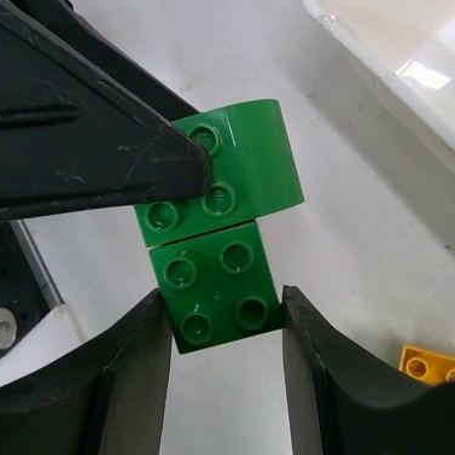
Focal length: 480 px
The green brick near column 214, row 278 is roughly 0.030 m across.
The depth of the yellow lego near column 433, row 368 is 0.200 m.
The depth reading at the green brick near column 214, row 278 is 0.131 m.
